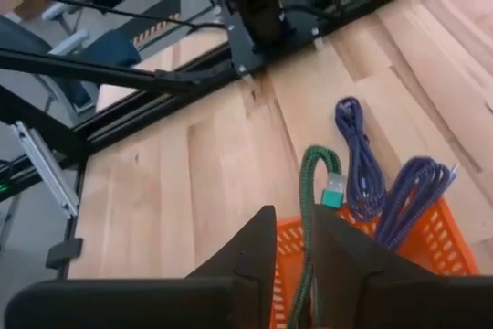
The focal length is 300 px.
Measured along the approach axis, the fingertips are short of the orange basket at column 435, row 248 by nine centimetres.
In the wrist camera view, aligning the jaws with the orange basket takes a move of twelve centimetres right and eight centimetres down.
